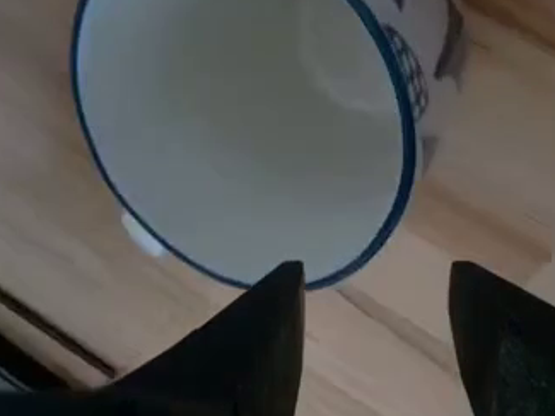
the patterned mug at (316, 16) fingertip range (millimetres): 126
